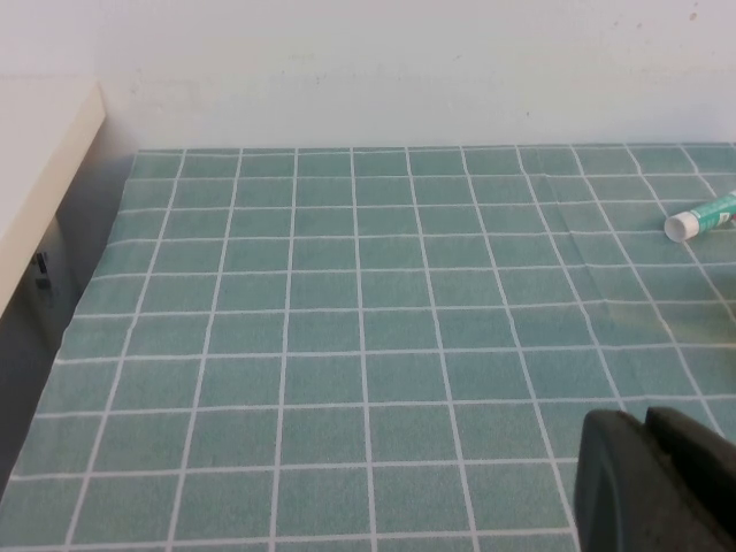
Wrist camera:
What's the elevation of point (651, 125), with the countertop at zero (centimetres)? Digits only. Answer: 1.6
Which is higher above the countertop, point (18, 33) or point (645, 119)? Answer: point (18, 33)
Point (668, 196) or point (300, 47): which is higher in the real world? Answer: point (300, 47)
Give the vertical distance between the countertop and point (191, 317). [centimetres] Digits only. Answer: 0.0
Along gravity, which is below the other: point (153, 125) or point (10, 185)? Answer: point (153, 125)
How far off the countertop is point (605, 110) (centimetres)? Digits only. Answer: 3.0
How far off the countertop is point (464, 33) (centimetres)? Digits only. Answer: 9.7
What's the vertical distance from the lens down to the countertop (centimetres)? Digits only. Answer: 30.4
